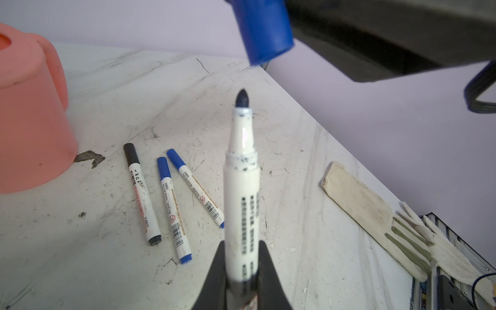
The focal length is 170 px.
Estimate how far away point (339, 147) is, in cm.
52.8
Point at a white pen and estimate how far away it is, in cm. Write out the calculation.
Pixel: (241, 221)
Opposite edges: (224, 199), (258, 199)
Size in the image = 258 - 224 = 34 px
Real size ≈ 1.1 cm
Distance = focal length × real size / size in the image = 170 × 1.1 / 34 = 5.5 cm
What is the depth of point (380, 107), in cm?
50.5
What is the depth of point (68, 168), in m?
0.21
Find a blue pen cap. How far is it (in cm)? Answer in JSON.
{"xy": [262, 17], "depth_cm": 4.5}
